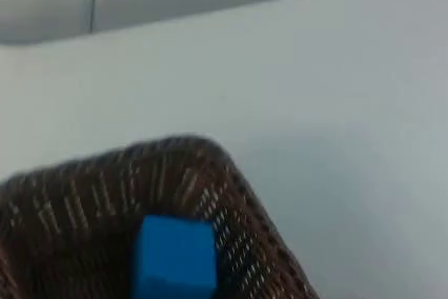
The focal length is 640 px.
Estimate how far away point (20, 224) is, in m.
0.442
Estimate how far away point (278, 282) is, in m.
0.439
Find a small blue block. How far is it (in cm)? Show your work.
Pixel: (175, 250)
Endpoints: (133, 265), (214, 269)
Size in pixels = sqrt((214 - 133)^2 + (269 - 265)^2) = 81 px
Actual size: about 5.4 cm
Depth = focal length * actual size / size in pixels = 640 * 5.4 / 81 = 42.7 cm
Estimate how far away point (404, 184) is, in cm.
58.4
